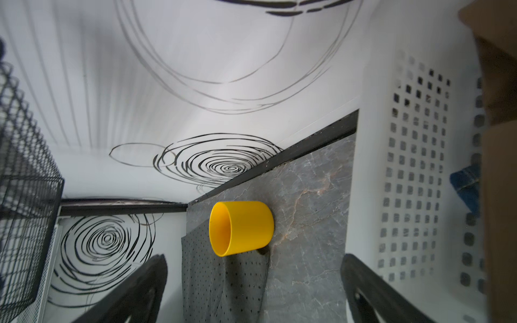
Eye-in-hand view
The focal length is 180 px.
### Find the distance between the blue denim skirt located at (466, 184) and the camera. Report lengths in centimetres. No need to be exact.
About 15 centimetres.

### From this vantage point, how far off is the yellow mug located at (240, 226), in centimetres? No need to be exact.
About 29 centimetres.

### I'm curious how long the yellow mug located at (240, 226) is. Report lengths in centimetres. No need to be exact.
About 12 centimetres.

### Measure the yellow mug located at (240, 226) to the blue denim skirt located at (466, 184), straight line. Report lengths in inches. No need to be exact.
About 10 inches.

